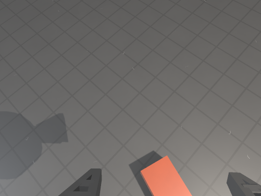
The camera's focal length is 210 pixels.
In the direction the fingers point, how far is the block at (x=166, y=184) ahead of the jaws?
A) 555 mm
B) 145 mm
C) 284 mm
B
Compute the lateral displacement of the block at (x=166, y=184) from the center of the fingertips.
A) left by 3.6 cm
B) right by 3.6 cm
B
